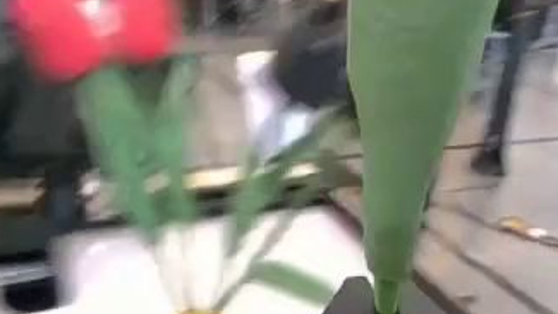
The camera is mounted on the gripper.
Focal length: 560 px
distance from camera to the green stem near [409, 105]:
0.084m
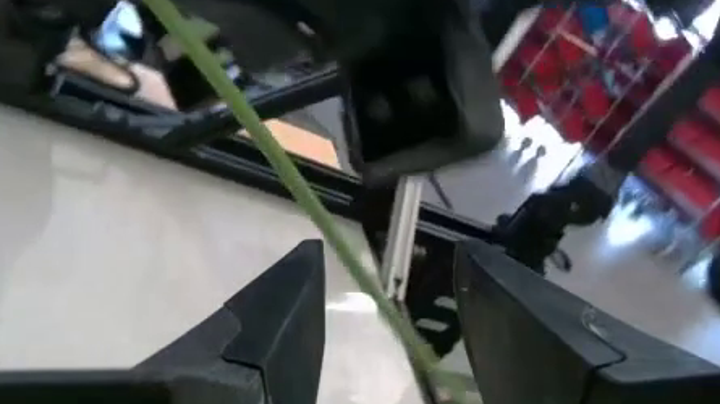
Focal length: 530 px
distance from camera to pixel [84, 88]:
0.469m
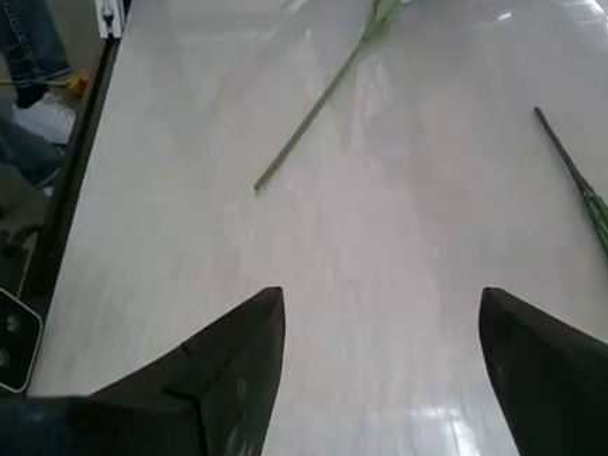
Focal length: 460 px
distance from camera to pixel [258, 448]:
0.086m
